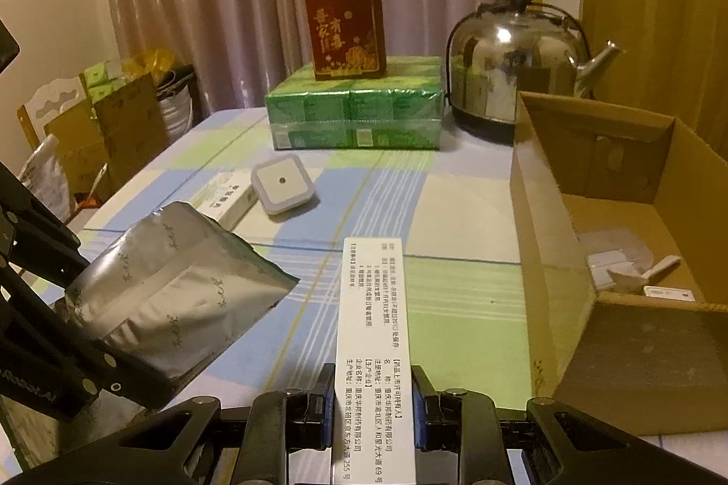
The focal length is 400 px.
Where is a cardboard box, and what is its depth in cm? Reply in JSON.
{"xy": [640, 353], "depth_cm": 15.8}
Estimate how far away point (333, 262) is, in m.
0.381
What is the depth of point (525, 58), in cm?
48.6
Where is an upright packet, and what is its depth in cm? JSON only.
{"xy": [343, 33], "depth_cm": 49.9}
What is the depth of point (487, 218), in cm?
41.6
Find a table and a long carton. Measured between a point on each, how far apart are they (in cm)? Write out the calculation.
Table: at (458, 305), depth ≈ 32.6 cm
Long carton: at (374, 336), depth ≈ 12.5 cm
Gap in the image plane ≈ 7.4 cm
Depth gap = 32.6 - 12.5 = 20.1 cm
Distance = √(gap in the image plane² + depth gap²) = √(7.4² + 20.1²) = 21.4 cm
